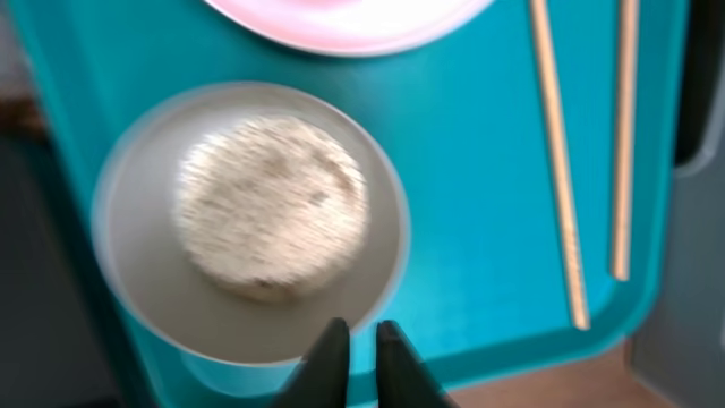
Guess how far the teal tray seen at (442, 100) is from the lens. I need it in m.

about 0.191 m

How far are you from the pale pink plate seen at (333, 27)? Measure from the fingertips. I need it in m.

about 0.134 m

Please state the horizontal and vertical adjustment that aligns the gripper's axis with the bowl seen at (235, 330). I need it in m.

left: 0.060 m and down: 0.057 m

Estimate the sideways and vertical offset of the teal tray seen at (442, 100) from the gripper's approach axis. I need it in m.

right: 0.042 m and up: 0.037 m

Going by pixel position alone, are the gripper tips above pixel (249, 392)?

yes

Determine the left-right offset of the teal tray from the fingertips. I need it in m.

right: 0.042 m

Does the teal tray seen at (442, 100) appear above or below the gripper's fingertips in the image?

above

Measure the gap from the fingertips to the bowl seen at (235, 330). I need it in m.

about 0.102 m

